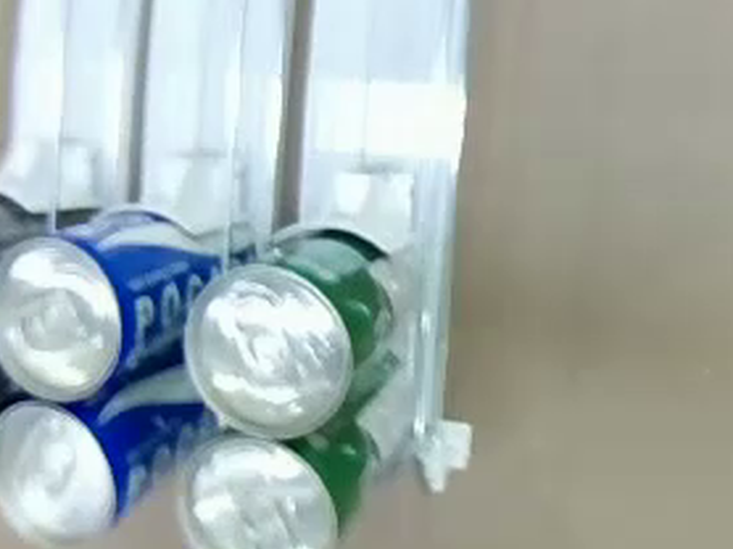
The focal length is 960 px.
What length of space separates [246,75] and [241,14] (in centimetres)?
2.7

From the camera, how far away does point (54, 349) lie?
300 mm

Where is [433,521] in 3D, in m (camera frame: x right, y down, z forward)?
(0.029, 0.114, 0.433)

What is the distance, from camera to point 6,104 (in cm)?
45.1

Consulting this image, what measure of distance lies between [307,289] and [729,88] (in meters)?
0.20

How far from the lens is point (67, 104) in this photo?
43.6 cm

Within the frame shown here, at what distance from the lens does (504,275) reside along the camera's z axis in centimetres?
40.6

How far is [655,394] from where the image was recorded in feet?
1.31

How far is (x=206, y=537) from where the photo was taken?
294 millimetres

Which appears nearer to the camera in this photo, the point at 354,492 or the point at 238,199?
the point at 354,492

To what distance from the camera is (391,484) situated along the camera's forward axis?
0.43 meters

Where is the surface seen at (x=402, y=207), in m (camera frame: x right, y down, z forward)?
(0.015, -0.028, 0.402)

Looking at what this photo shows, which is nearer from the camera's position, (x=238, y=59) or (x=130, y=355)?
(x=130, y=355)

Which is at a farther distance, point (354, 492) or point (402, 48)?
point (402, 48)

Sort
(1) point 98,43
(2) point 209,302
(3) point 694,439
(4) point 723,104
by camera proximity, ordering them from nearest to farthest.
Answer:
(2) point 209,302, (4) point 723,104, (3) point 694,439, (1) point 98,43

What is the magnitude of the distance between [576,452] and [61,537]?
0.728ft

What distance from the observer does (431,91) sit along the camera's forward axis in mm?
395

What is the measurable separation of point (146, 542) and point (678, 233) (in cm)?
30.3

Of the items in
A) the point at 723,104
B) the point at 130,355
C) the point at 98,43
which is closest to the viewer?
the point at 130,355

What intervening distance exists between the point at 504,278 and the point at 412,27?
11.3cm

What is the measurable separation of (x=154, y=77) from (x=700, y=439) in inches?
11.50

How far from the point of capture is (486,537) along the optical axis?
429 millimetres

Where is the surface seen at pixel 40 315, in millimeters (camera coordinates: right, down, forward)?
(-106, 13, 300)
